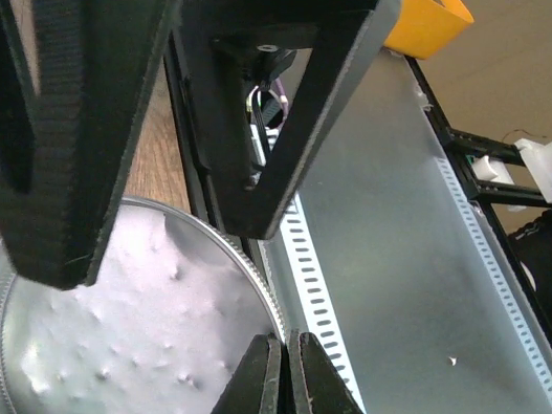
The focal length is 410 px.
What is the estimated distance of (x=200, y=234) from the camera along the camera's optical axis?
0.305ft

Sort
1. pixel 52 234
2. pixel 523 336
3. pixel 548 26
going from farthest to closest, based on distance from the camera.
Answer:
1. pixel 548 26
2. pixel 523 336
3. pixel 52 234

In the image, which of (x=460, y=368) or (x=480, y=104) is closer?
(x=460, y=368)

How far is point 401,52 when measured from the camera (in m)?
0.86

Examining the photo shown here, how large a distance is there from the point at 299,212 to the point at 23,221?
15.46 inches

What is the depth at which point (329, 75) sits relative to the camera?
91 mm

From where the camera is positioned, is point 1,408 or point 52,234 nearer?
point 52,234

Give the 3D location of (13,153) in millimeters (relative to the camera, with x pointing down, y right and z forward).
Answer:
(-9, -45, 71)

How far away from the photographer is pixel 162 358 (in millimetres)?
101

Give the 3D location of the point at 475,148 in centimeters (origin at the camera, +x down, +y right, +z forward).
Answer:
(-11.1, 37.8, 77.0)

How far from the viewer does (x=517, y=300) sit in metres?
0.63

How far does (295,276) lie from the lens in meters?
0.41

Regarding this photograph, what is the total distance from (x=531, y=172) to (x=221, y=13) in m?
0.93

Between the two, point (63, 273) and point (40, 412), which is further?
point (40, 412)

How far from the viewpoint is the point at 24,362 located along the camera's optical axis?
0.11m

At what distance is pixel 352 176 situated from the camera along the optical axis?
548mm

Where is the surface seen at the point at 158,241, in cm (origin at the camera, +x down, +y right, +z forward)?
(0.8, -2.7, 9.6)

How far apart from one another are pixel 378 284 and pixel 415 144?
318mm

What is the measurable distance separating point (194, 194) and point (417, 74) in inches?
25.60

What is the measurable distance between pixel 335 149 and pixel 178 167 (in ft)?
0.78

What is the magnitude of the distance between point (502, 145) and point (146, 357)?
0.93 meters

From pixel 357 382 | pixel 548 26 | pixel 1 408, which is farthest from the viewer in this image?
pixel 548 26

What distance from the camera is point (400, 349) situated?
0.44 meters
